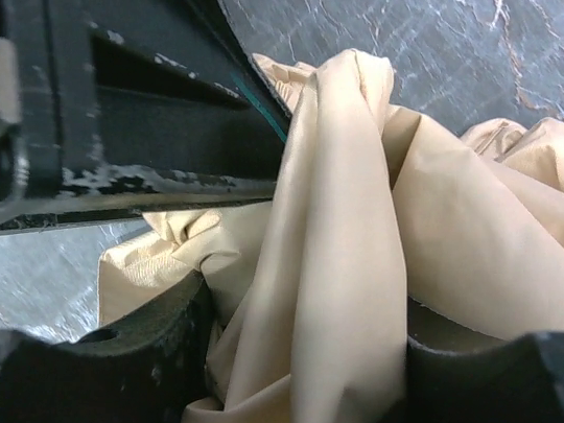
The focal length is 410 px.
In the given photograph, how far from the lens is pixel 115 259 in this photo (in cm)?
14.5

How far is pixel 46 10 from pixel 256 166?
0.058 meters

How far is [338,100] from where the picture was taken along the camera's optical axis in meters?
0.083

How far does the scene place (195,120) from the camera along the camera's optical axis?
0.291 feet

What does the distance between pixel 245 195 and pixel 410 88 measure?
90 millimetres

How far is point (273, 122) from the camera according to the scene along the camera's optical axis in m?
0.111

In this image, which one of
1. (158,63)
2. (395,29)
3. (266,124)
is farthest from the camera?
(395,29)

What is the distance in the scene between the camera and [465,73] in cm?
15.3

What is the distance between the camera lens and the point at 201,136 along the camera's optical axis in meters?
0.089

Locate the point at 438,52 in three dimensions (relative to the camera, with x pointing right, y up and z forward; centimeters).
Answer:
(5.9, 6.0, 15.1)

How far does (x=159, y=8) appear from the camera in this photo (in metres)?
0.083

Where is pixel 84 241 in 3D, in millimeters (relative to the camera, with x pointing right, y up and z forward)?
(-73, -11, 152)

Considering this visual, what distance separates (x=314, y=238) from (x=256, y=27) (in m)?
0.107

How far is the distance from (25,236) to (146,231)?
0.144 feet

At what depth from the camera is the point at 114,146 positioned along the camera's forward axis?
0.071 meters

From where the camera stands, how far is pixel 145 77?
74mm

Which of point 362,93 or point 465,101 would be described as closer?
point 362,93

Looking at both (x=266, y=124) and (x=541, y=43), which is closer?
(x=266, y=124)

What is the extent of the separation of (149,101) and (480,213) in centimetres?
7.0

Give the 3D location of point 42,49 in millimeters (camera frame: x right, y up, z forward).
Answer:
(-30, 20, 51)

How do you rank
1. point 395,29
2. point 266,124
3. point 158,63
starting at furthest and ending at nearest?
point 395,29 > point 266,124 > point 158,63

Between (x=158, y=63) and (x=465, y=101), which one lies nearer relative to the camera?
(x=158, y=63)

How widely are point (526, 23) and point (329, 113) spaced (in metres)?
0.120
